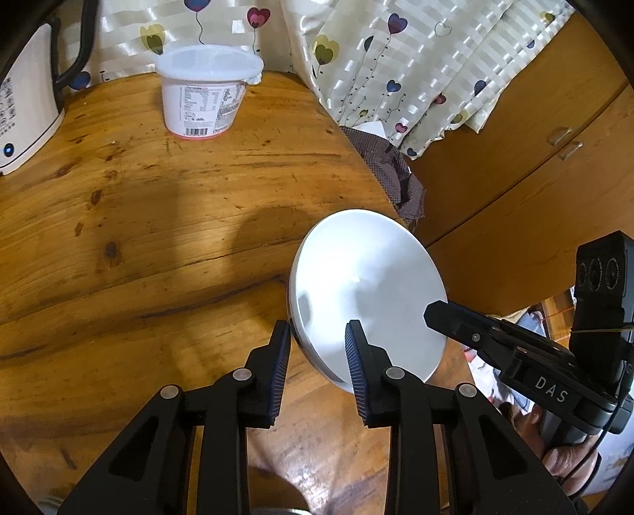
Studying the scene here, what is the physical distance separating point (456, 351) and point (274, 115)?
0.401 metres

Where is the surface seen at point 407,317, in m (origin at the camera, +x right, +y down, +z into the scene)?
(0.064, 0.037, 0.159)

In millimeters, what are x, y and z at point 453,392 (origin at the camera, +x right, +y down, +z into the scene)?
(49, 45, 67)

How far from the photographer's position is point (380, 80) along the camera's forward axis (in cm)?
54.7

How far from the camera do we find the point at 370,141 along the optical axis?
1.936ft

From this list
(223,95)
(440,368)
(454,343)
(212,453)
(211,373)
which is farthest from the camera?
(454,343)

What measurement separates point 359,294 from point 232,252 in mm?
107

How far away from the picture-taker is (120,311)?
0.135m

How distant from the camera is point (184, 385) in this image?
0.450ft

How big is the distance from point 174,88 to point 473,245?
0.955m

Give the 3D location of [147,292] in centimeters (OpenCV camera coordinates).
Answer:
(-12.6, 2.1, 15.1)

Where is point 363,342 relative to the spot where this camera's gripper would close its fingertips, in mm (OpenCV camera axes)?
(20, -2, -33)

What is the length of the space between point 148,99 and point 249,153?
19.5cm

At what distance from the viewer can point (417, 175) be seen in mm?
861

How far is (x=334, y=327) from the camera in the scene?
0.498ft

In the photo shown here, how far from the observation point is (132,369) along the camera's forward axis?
0.124m

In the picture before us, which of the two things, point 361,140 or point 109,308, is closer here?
point 109,308

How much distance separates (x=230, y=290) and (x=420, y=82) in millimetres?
765

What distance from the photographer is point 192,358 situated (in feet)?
0.486

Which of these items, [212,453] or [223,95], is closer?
[212,453]

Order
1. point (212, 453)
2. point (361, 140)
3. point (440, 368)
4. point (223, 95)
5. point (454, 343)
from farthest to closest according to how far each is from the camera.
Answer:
1. point (361, 140)
2. point (454, 343)
3. point (440, 368)
4. point (223, 95)
5. point (212, 453)

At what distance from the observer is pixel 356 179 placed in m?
0.302

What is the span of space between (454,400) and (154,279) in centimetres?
19.7

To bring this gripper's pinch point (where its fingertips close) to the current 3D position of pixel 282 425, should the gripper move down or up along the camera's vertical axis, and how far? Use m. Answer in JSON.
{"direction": "down", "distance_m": 0.086}

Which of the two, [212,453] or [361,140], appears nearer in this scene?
[212,453]

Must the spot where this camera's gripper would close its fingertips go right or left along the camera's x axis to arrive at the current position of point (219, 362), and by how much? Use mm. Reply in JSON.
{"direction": "left", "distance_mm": 68}

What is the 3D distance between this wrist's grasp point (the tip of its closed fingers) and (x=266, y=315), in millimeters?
66
